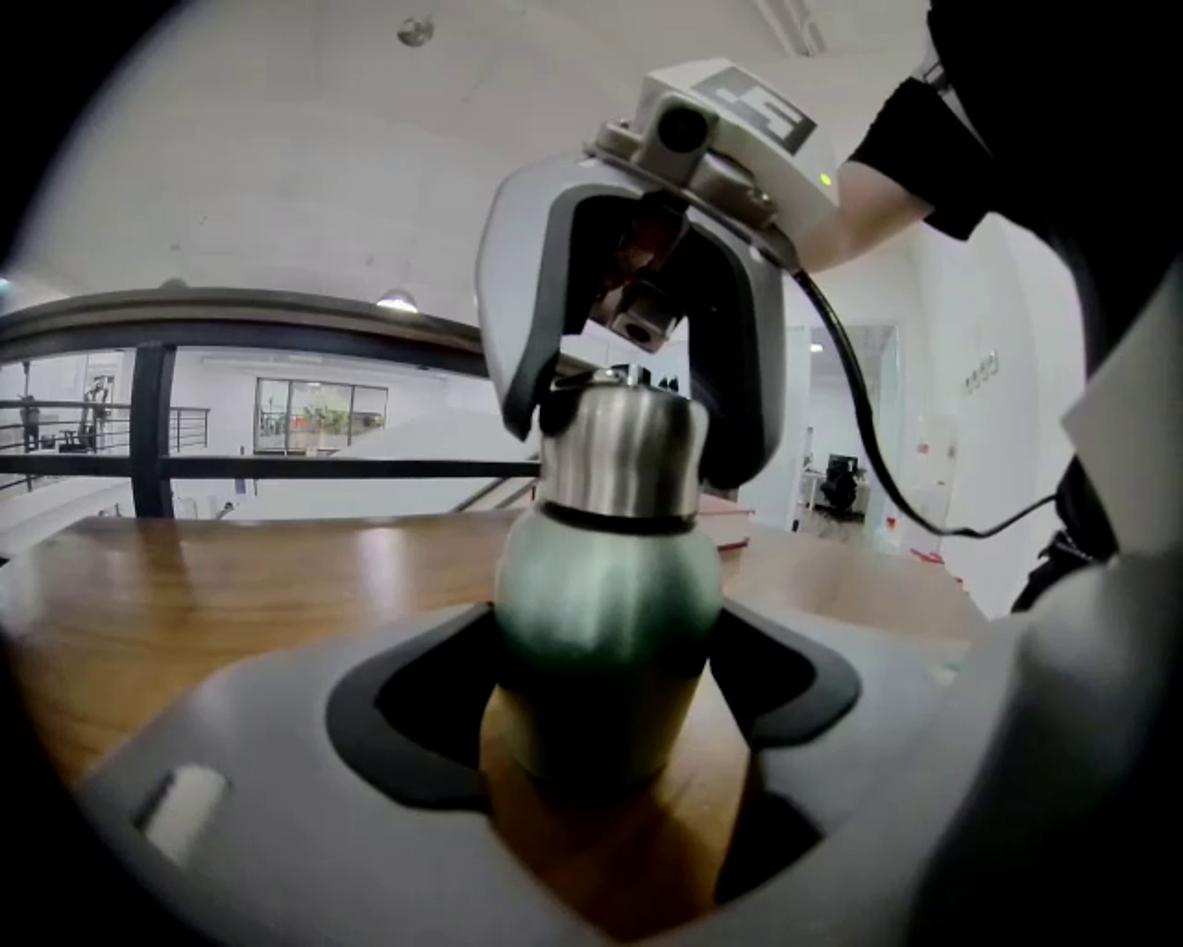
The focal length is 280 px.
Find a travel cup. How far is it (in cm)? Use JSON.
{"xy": [609, 592], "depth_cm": 7.5}
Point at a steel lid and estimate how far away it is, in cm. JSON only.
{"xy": [623, 442], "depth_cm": 7.6}
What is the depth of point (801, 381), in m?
2.401
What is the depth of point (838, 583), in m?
0.238
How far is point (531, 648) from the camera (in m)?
0.078
